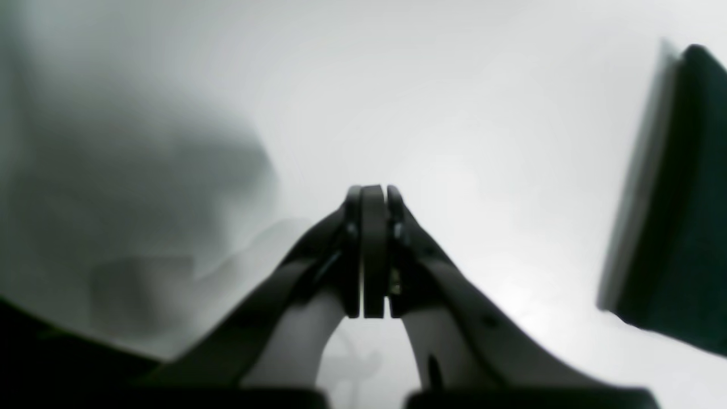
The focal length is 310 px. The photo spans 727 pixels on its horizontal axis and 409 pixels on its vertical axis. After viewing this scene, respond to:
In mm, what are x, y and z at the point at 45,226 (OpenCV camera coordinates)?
(-175, 10, 164)

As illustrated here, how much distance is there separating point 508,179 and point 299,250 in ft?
0.491

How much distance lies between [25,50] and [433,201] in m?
0.240

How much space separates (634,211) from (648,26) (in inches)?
4.82

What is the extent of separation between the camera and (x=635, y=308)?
19.7cm

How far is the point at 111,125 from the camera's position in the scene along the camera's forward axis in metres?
0.166

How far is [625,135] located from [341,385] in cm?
24.1

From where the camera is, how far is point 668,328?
19.5 cm

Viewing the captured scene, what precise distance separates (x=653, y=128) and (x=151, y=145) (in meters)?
0.308

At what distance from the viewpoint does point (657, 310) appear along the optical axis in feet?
0.642

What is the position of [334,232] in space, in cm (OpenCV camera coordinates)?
(-1.1, 0.7, 9.4)

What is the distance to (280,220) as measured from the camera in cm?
17.7

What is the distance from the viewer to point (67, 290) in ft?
0.551

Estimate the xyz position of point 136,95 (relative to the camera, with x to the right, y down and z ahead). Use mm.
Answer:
(-129, -62, 169)

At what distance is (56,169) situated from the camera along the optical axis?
16.4 centimetres

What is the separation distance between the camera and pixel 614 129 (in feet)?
0.649

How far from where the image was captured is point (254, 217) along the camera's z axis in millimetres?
176

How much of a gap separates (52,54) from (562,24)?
0.298 meters
